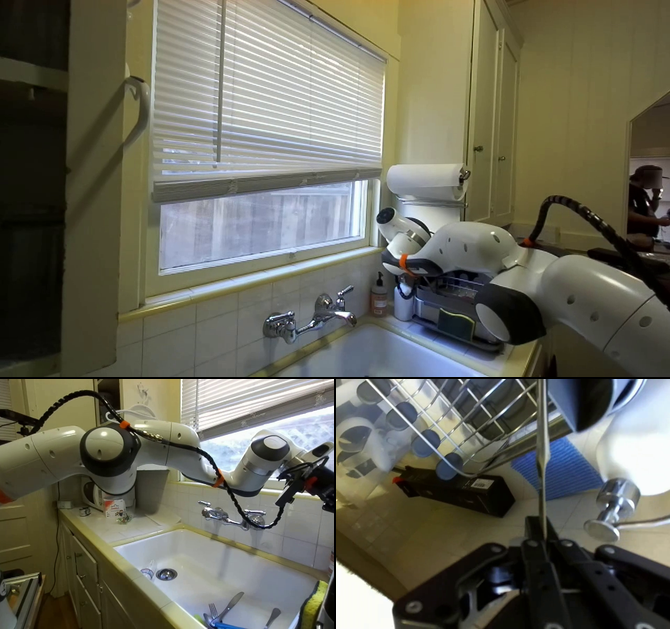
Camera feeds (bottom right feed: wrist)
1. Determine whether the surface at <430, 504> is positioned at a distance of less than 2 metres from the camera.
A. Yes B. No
A. Yes
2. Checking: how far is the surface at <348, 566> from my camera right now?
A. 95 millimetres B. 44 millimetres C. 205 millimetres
C. 205 millimetres
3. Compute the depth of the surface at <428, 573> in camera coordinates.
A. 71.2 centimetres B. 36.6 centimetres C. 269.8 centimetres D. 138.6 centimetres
A. 71.2 centimetres
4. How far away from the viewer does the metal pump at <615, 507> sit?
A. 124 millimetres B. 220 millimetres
B. 220 millimetres
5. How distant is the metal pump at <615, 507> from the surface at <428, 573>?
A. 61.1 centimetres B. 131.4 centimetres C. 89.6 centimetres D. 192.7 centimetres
A. 61.1 centimetres
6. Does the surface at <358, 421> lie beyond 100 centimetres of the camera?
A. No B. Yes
A. No
